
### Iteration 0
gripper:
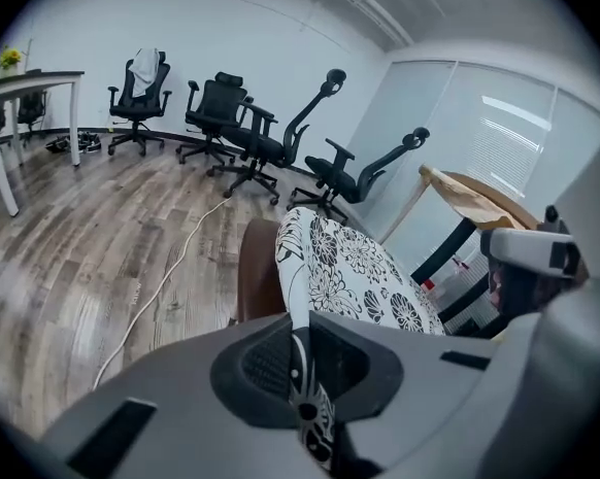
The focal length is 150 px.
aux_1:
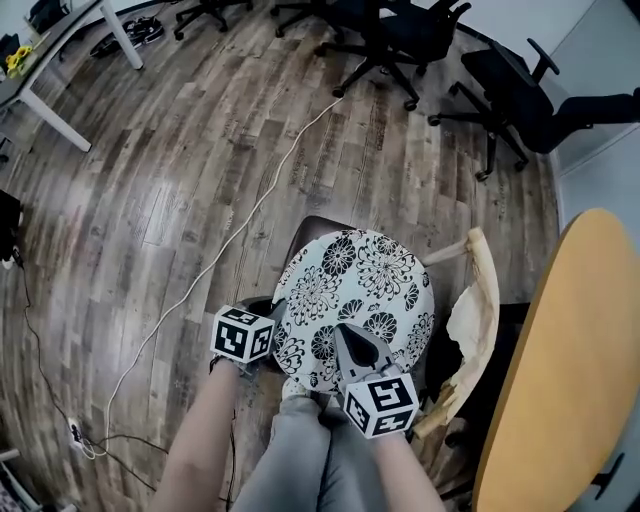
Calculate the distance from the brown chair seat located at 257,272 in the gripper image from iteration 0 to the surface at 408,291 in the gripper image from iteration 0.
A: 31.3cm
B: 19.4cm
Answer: A

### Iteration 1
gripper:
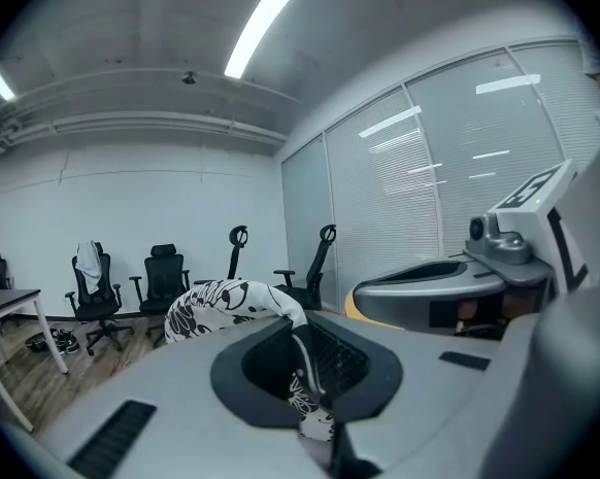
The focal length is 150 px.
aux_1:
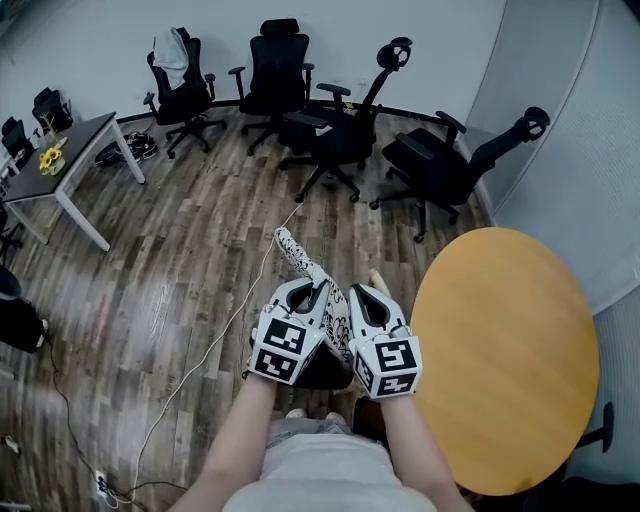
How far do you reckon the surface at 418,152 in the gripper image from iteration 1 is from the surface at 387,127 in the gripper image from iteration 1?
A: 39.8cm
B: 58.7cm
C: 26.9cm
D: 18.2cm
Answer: A
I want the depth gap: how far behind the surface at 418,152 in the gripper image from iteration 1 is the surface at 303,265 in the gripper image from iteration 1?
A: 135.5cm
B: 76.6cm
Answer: A
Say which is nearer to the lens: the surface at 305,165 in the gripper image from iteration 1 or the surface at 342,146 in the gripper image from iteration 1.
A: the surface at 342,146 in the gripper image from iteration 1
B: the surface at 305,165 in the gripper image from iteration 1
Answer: A
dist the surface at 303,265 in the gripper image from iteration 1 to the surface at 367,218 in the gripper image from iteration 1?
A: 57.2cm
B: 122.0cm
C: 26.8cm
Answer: B
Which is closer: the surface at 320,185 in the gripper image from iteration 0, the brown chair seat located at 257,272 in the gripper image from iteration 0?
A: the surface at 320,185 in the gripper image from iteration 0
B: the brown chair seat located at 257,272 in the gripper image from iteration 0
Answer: B
